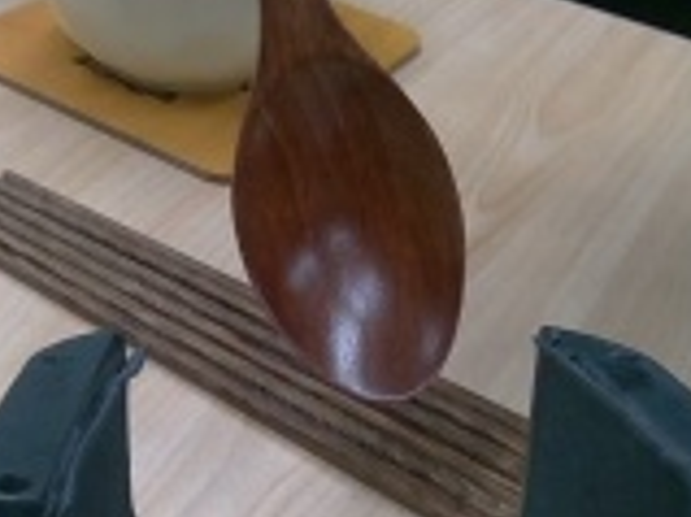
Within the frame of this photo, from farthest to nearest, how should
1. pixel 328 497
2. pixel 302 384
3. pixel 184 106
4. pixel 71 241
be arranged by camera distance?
pixel 184 106 > pixel 71 241 > pixel 302 384 > pixel 328 497

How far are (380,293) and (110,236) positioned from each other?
0.129 metres

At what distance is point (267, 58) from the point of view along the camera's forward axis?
17.3 centimetres

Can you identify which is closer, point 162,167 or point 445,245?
point 445,245

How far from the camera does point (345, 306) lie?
0.563 feet

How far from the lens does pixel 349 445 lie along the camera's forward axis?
0.227 metres

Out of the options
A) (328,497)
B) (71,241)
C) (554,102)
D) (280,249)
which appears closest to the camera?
(280,249)

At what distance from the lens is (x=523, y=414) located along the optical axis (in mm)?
243

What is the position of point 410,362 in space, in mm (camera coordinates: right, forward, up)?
(12, 175, -19)

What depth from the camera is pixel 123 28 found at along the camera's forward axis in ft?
1.016

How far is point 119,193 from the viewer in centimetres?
29.9

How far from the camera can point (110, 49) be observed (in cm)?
32.1

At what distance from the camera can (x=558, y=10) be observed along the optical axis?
17.73 inches

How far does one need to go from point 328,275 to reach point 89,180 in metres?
0.156

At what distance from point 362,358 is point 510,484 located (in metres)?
0.072

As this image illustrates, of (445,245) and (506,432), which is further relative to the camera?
(506,432)

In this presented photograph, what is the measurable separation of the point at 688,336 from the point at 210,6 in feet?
0.572

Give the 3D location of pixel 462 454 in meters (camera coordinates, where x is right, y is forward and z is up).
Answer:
(0.028, 0.230, -0.048)

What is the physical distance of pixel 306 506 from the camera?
0.711ft

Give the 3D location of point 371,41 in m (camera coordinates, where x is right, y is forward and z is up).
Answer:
(0.009, 0.395, 0.087)

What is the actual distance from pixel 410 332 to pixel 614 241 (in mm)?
163

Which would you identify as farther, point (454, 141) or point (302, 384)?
point (454, 141)

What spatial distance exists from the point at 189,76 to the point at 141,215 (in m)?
0.060
